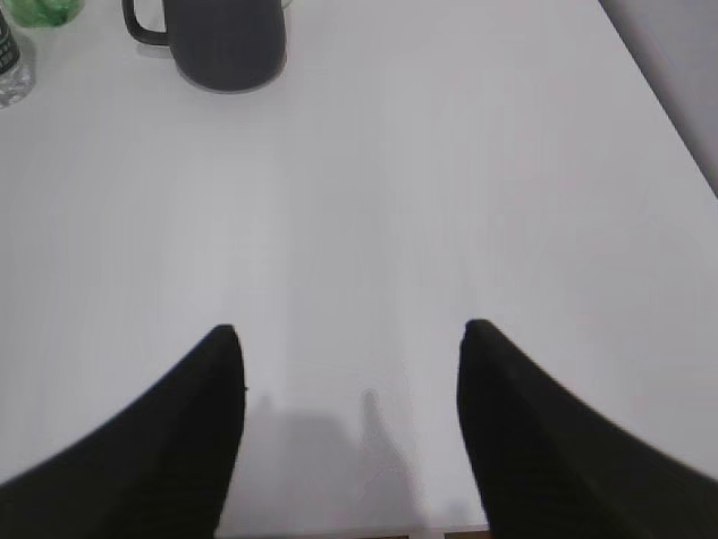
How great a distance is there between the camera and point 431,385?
30.2 cm

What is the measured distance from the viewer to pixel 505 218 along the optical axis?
0.36 meters

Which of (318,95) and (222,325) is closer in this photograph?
(222,325)

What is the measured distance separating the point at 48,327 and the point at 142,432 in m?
0.27

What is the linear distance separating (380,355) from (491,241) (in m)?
0.11

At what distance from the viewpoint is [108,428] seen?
0.08 metres

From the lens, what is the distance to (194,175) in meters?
0.37

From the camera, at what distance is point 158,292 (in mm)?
324

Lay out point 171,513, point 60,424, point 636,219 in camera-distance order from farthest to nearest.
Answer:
point 636,219 > point 60,424 > point 171,513

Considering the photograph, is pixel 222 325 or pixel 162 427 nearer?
pixel 162 427

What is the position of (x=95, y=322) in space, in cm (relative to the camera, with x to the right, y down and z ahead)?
(-14.6, 2.9, 31.2)

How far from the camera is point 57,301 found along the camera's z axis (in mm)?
318

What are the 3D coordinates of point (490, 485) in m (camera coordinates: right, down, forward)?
(0.024, 0.039, 0.103)

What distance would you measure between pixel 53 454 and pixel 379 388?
0.532 feet

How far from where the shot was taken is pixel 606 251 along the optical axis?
355mm

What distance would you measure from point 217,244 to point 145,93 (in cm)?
15.2

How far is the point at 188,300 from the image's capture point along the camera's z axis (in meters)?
0.32

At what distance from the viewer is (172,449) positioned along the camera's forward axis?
76mm

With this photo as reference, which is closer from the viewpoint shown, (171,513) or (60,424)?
(171,513)

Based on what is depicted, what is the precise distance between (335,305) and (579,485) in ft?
0.86

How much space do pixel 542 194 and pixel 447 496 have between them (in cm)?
20.8

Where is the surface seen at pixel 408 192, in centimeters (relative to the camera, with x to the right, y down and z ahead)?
(3.4, -5.2, 37.3)

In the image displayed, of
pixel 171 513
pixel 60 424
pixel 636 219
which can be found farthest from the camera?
pixel 636 219
